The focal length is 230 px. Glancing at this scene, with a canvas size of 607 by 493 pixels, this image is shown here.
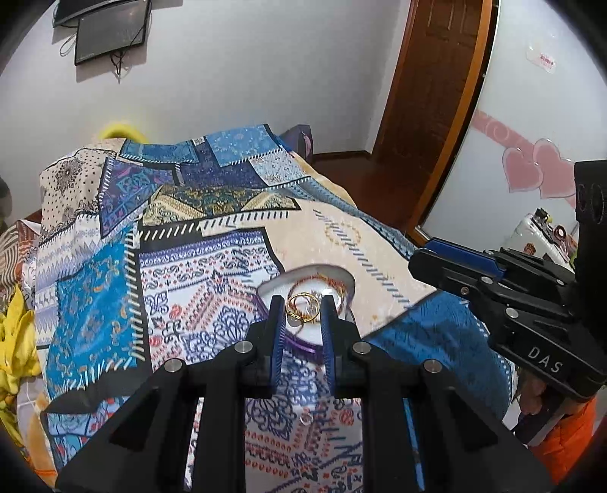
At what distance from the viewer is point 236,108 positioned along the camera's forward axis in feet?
3.938

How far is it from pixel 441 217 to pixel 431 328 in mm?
1100

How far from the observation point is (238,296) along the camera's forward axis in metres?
0.239

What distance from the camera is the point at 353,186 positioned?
172.2 centimetres

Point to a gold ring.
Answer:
[299, 305]

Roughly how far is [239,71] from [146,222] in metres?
1.259

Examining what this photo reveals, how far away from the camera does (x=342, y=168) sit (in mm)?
1911

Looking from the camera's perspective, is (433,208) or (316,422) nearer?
(316,422)

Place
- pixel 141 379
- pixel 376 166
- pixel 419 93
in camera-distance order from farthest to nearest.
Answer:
pixel 376 166, pixel 419 93, pixel 141 379

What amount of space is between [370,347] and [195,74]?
1.411 m

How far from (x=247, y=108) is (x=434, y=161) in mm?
1389

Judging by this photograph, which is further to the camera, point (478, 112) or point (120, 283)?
point (478, 112)

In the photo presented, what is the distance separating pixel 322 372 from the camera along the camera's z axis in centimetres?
18.9

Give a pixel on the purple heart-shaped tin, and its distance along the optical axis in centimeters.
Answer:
(304, 343), 17.9 centimeters

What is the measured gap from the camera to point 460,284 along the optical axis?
3.92 inches

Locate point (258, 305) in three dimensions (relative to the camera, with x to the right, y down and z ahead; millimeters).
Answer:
(-44, 58, 215)

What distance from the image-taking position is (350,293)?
0.225 m

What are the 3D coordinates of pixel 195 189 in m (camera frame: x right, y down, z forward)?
(-0.167, -0.084, 0.323)

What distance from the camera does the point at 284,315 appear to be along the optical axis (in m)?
0.114
